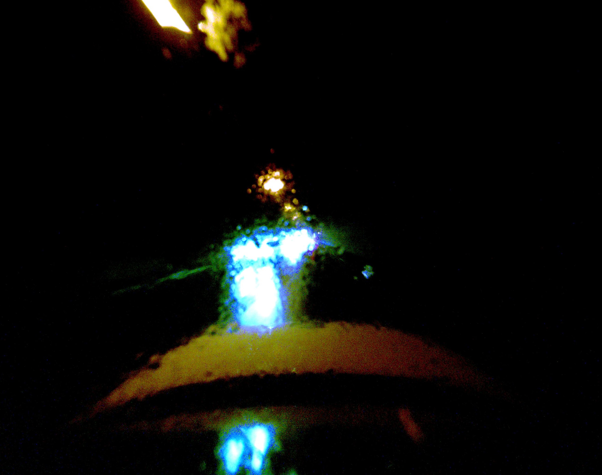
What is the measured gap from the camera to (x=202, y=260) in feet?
45.5

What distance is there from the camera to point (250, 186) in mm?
14862

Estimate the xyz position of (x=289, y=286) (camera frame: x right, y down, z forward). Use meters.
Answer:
(-0.48, 1.55, 7.03)

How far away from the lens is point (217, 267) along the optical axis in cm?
1243

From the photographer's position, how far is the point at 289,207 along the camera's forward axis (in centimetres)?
2470

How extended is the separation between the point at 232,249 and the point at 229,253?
19.1 inches

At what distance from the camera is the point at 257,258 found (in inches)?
595

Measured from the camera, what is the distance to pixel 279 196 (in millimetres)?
18866

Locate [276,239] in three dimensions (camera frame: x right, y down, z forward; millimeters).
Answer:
(-1992, 202, 15399)

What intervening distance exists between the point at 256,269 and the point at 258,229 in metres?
2.70

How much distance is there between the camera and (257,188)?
1549 cm

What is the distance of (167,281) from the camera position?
8226 millimetres

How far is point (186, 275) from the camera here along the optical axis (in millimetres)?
9364

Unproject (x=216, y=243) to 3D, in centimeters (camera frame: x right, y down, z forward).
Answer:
(-650, 53, 1650)
